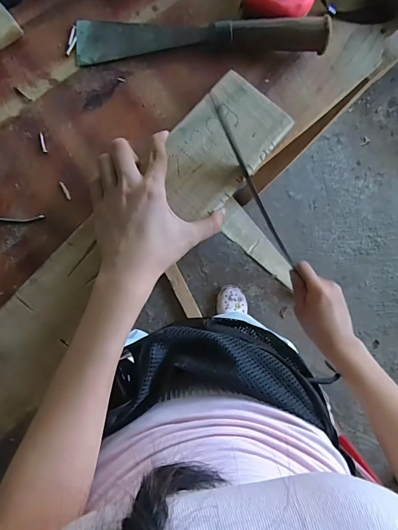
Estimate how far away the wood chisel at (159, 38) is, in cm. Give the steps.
Opposite edges: (76, 42), (329, 38)
Actual size ≈ 24.8 cm
Size in the image = √((329 - 76)² + (42 - 38)²) = 253 px
Focal length ≈ 370 px
Depth = focal length · actual size / size in the image = 370 · 24.8 / 253 = 36.3 cm
